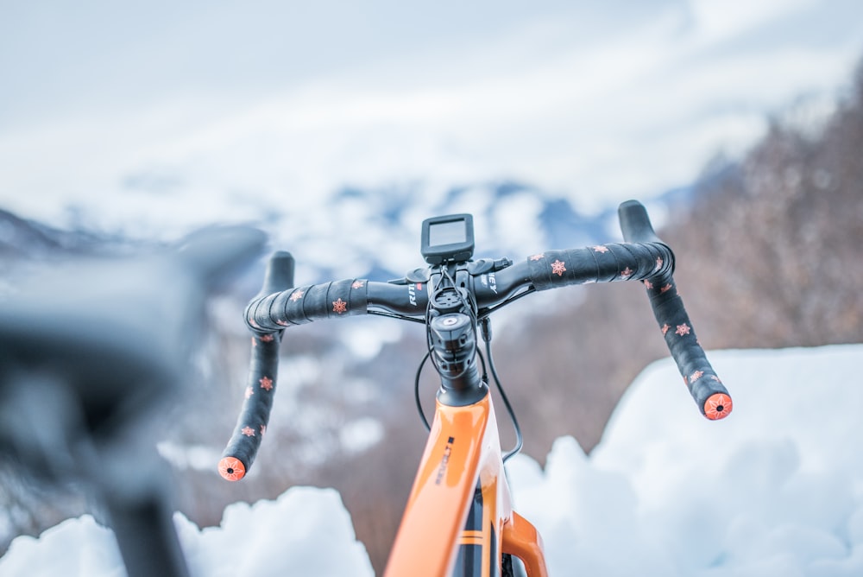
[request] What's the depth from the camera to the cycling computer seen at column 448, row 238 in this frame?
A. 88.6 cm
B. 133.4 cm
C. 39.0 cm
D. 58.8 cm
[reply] D.
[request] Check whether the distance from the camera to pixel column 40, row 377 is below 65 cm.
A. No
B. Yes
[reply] B.
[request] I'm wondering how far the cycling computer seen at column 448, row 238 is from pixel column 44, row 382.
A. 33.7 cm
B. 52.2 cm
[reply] A.
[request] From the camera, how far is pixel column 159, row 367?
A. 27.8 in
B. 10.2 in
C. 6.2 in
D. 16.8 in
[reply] D.
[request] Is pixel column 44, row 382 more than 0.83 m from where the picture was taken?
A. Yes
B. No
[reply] B.
